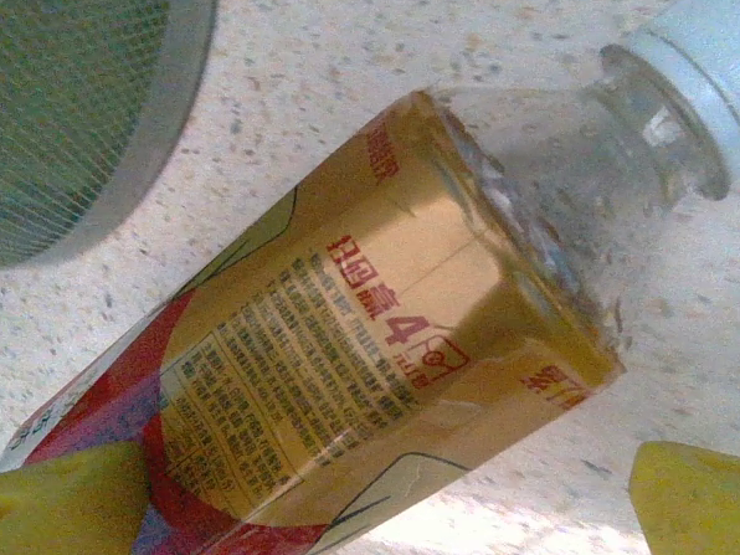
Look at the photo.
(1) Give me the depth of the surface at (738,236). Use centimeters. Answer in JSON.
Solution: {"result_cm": 10}
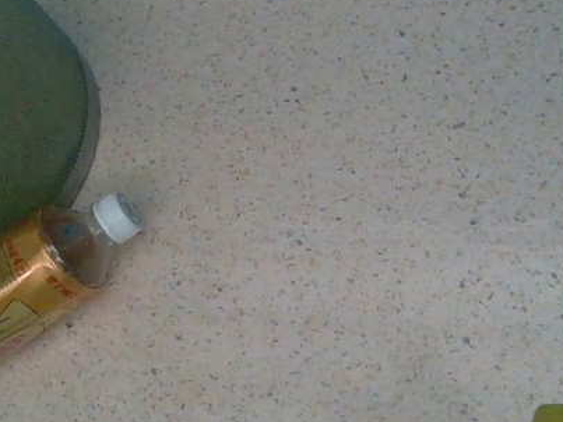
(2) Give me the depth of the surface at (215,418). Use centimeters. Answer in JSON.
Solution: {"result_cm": 32}
